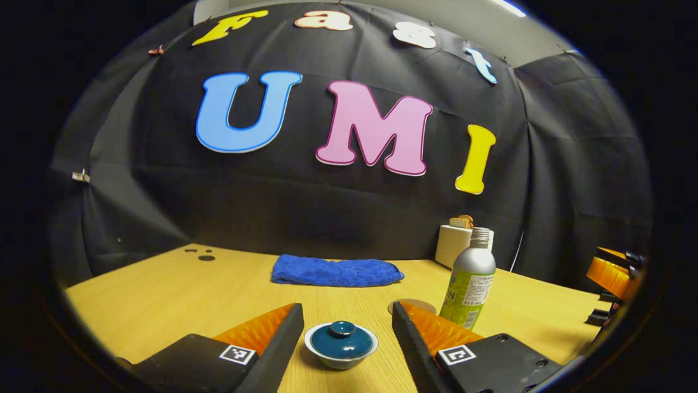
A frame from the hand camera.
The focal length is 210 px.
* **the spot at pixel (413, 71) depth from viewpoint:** 23.4 inches
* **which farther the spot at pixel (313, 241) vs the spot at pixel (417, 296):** the spot at pixel (313, 241)
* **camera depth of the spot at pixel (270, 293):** 13.4 inches
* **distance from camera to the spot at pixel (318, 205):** 23.3 inches
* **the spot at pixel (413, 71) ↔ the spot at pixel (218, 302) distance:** 36.8 inches
